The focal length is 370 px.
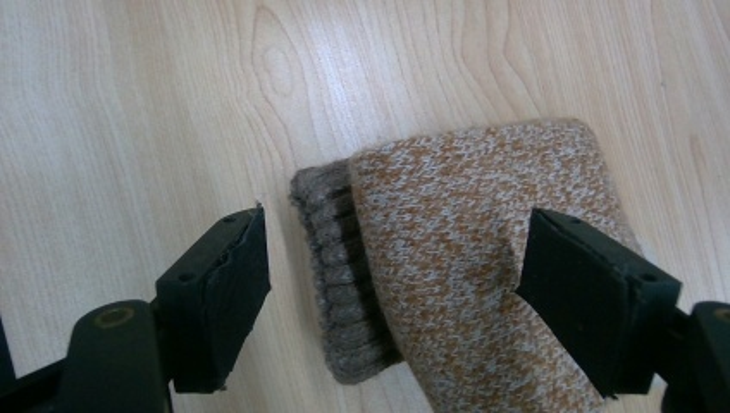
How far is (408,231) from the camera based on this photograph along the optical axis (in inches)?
4.09

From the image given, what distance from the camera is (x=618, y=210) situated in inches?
5.24

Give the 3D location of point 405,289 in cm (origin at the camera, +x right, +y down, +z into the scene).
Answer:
(1.2, 2.4, 10.7)

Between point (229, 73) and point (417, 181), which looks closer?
point (417, 181)

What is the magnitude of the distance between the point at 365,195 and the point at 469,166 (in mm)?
31

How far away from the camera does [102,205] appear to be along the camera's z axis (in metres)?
0.16

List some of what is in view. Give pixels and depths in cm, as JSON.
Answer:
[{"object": "folded knitted sock", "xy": [482, 258], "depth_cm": 10.5}]

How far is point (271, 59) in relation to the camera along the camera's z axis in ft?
0.57

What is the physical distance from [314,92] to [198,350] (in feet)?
0.45

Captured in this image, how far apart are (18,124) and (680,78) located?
1.114 ft

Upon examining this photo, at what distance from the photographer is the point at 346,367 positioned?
0.427 feet

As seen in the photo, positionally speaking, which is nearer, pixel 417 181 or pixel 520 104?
pixel 417 181

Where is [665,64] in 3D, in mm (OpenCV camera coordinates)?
(178, -84, 219)

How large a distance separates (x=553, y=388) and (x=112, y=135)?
18.7 centimetres

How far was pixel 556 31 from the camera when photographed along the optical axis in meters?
0.21

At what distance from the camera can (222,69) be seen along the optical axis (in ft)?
0.56

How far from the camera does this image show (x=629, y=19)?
21.6 centimetres

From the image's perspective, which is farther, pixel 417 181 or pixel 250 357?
pixel 250 357
